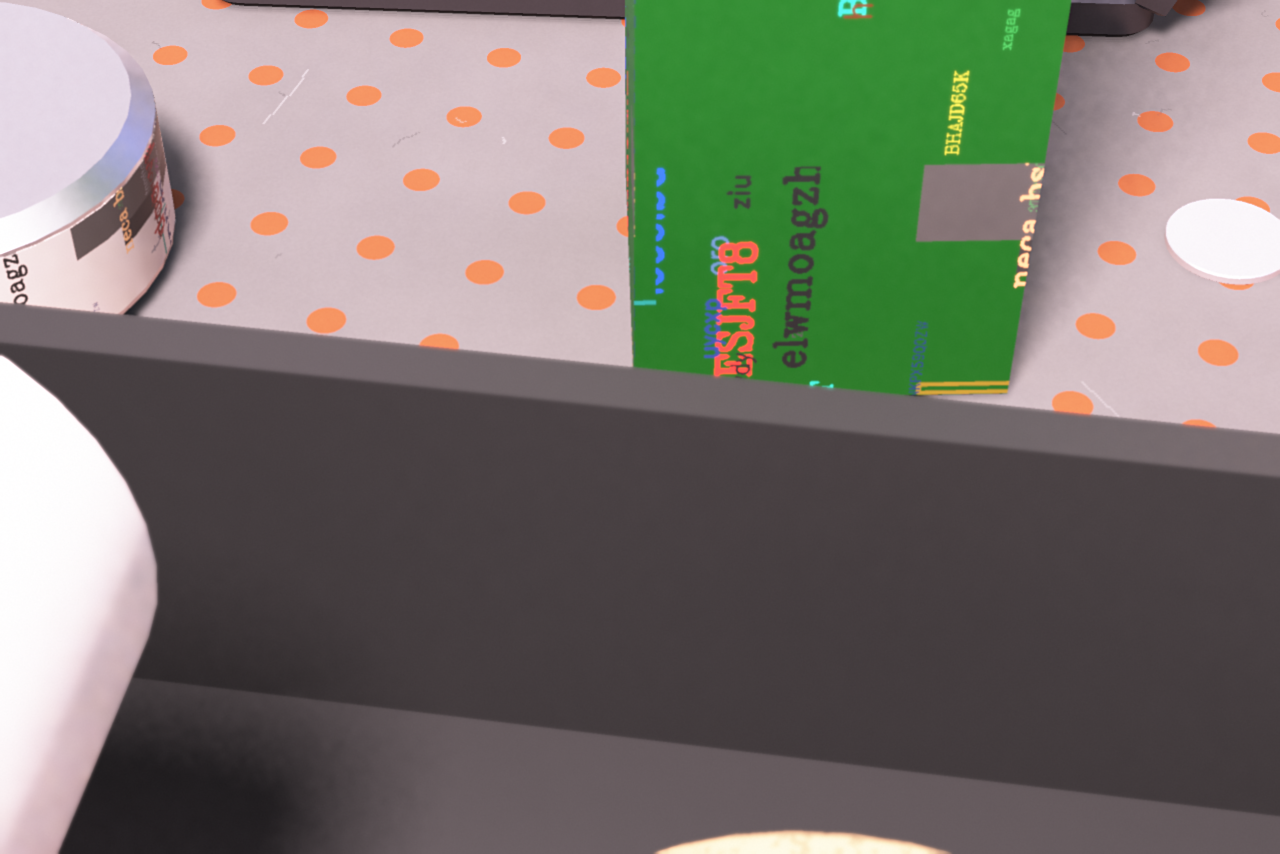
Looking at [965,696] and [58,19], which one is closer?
[965,696]

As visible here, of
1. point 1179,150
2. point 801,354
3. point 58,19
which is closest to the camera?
point 801,354

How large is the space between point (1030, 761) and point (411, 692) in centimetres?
9.8

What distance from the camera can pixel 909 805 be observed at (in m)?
0.341

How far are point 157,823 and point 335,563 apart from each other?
0.163 feet

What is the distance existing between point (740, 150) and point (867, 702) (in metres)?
0.097

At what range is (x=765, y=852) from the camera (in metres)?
0.238

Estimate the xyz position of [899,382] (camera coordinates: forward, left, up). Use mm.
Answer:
(409, -48, 8)

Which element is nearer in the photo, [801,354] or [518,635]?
[518,635]

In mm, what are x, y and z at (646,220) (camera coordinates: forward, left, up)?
(381, -1, 36)

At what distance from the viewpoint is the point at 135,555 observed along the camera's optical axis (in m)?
0.241

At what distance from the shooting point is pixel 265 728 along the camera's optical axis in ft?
1.153

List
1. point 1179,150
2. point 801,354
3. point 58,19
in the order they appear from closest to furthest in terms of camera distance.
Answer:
point 801,354 → point 58,19 → point 1179,150

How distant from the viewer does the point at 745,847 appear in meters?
0.239

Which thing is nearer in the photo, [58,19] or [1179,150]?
[58,19]

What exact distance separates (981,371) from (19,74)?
193 millimetres

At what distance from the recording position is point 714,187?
0.376 metres

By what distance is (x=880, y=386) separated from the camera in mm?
410

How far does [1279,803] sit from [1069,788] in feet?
0.104

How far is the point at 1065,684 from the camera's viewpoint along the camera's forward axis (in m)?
0.326

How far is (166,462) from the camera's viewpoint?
32.2 centimetres

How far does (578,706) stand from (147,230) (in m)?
0.140

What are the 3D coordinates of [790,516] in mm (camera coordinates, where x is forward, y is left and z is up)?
(310, -21, -13)
